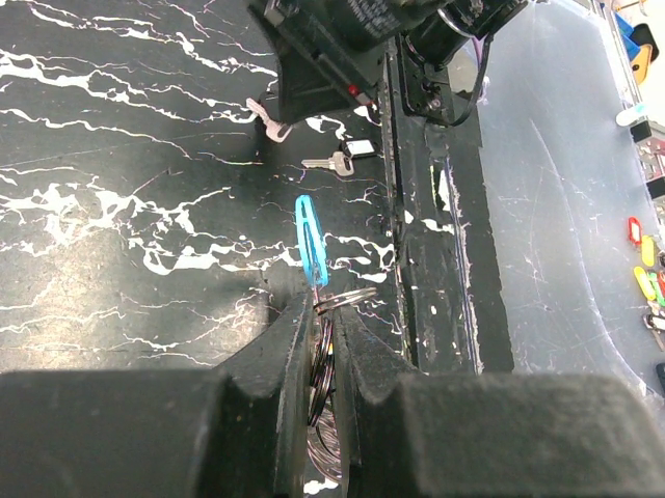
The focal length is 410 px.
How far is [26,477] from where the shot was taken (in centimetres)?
2.8

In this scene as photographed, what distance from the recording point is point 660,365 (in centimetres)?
52.8

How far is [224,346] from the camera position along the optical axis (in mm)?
291

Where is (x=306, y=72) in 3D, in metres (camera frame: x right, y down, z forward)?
(-0.013, -0.121, 0.273)

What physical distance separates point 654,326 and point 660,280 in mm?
84

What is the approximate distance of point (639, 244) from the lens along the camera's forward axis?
594 mm

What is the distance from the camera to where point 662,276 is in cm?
59.3

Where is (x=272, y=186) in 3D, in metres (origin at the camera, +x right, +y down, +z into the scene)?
(-0.044, -0.056, 0.347)

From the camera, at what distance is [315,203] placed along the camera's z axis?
361 millimetres

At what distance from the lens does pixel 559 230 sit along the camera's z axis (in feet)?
1.70

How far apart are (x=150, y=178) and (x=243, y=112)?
105 mm

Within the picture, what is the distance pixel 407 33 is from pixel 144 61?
11.56 inches

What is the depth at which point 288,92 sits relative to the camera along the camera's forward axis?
0.954 ft

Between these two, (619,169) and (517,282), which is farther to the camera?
(619,169)

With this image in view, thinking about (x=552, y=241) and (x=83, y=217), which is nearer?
(x=83, y=217)

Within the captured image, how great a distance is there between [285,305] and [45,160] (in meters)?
0.20

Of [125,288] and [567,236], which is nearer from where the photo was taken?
[125,288]
